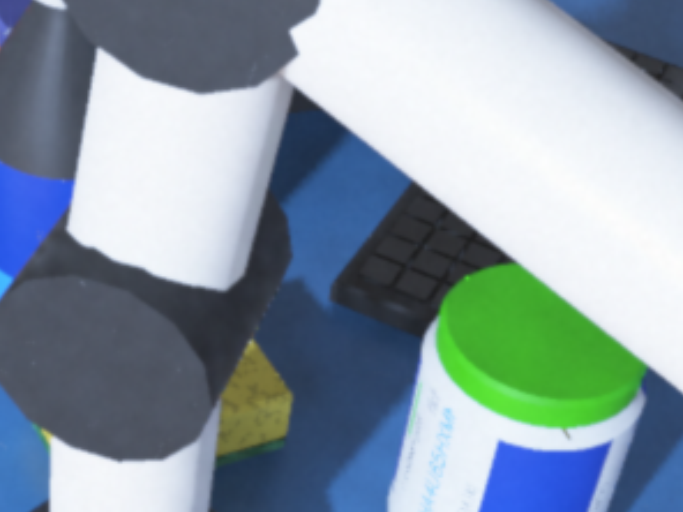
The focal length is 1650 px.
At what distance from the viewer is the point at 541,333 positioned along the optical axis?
2.045 feet

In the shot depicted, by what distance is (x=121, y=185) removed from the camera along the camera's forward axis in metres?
0.468

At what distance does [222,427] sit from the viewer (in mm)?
686

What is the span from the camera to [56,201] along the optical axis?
0.656 m

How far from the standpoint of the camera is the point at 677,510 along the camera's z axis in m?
0.717

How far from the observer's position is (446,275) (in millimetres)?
801

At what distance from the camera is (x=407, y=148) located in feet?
1.328
